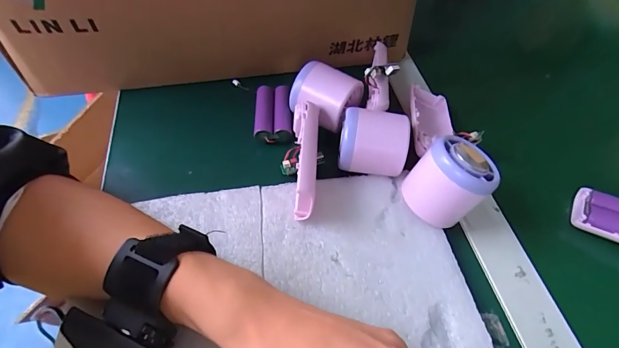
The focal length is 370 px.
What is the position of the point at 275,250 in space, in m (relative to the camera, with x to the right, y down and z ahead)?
(-0.026, 0.058, 0.284)

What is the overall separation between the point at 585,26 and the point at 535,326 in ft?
4.083

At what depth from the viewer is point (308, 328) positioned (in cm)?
18.6

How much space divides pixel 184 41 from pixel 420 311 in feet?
1.105

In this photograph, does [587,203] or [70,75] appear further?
[70,75]

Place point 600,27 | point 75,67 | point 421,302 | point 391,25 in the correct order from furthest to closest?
1. point 600,27
2. point 391,25
3. point 75,67
4. point 421,302

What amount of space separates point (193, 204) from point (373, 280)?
15.5 cm

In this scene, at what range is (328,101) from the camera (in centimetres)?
34.2

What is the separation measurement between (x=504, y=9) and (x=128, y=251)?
129.4cm

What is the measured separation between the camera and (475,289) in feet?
0.915

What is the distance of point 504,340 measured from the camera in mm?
262

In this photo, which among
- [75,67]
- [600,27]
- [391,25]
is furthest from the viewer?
[600,27]

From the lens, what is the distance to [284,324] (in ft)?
0.611

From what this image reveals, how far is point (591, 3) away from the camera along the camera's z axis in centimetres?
109.6

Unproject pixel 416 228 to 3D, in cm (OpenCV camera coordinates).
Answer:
(8.6, 4.4, 30.0)

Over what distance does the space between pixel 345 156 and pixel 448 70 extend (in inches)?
46.30

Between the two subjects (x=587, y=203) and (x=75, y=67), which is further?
(x=75, y=67)

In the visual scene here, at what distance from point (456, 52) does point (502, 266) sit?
45.69 inches

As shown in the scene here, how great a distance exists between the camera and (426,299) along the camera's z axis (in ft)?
0.873

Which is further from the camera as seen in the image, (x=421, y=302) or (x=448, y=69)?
(x=448, y=69)

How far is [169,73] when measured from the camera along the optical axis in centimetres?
40.8

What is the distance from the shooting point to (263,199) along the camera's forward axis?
31.3cm

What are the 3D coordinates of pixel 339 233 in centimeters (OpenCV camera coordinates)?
(2.4, 4.7, 29.5)
